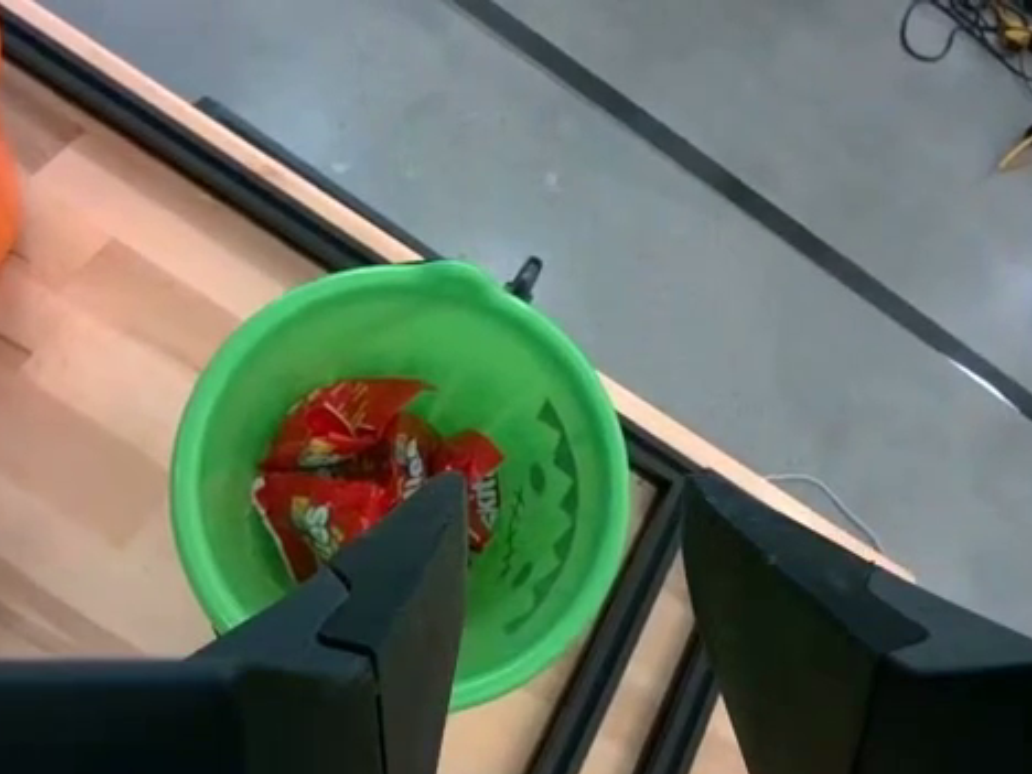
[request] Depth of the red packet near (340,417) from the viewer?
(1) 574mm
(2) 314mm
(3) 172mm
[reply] (2)
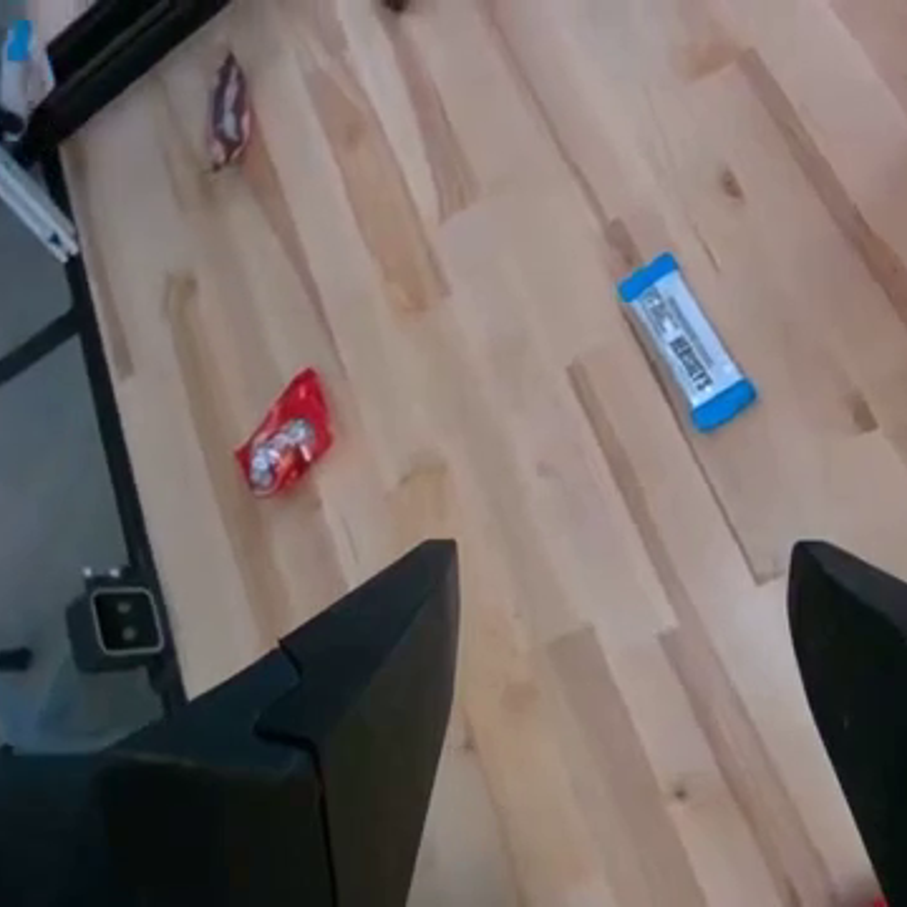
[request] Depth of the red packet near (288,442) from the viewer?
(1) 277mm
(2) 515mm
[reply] (2)
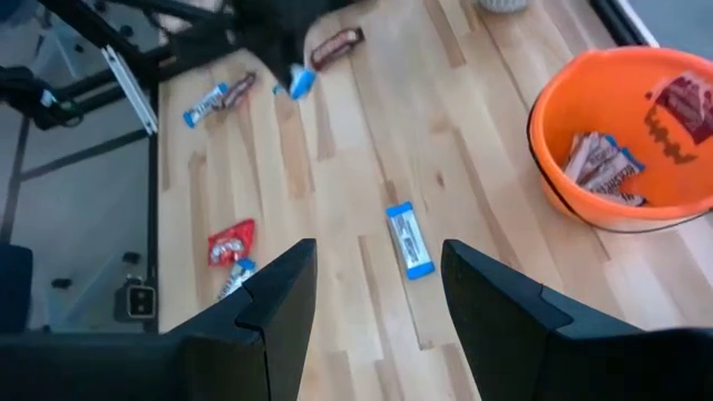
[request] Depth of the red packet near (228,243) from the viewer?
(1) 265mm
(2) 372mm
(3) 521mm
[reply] (3)
